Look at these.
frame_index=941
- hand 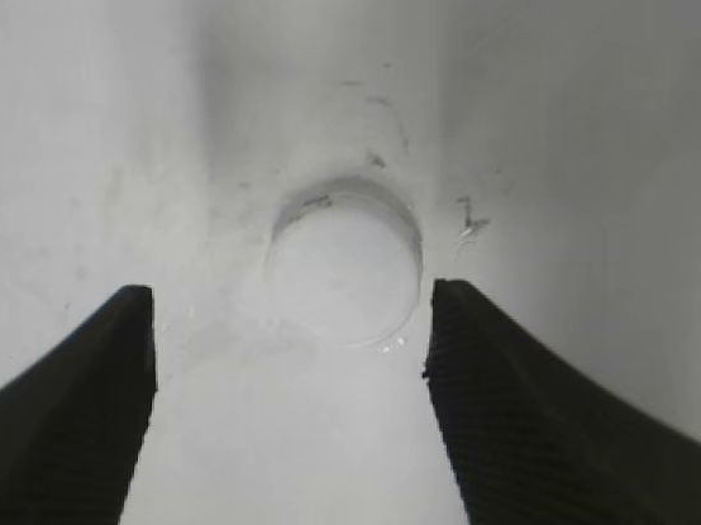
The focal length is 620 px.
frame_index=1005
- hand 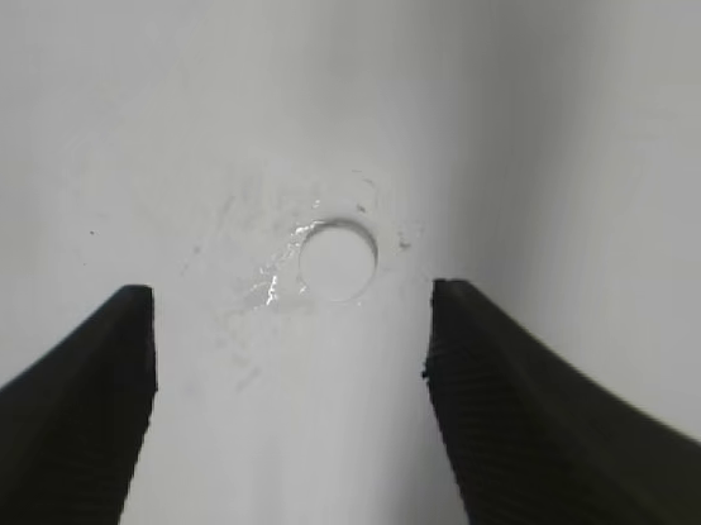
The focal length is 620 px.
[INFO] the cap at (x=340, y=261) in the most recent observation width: 4.1 cm.
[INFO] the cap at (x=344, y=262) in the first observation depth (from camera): 15.2 cm.
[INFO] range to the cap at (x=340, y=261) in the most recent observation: 31.8 cm.
